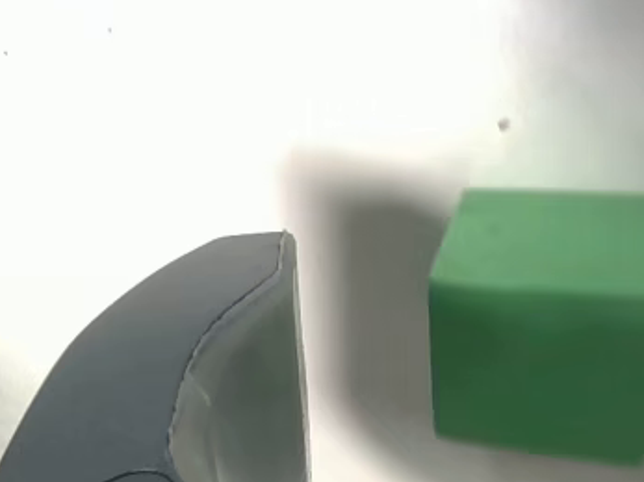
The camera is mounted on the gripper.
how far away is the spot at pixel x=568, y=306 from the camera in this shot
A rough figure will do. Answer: 13 cm
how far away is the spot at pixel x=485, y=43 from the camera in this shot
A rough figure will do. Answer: 15 cm
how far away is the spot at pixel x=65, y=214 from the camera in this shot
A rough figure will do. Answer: 21 cm
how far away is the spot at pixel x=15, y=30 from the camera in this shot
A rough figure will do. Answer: 18 cm
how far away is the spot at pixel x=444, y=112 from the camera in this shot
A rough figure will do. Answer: 16 cm
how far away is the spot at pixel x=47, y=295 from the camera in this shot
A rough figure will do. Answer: 22 cm
